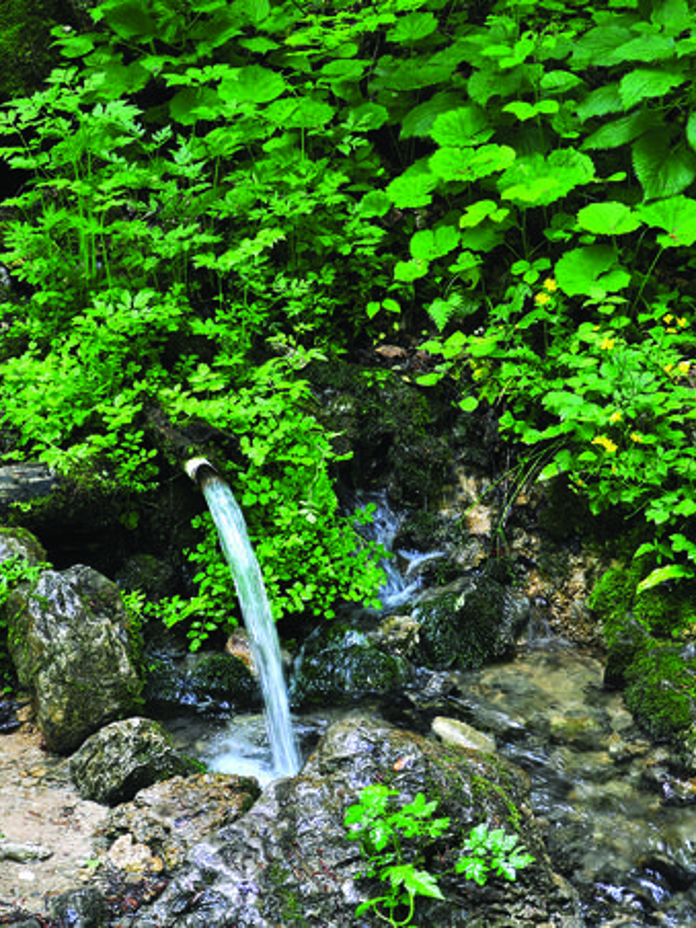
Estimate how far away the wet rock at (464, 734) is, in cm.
443.8
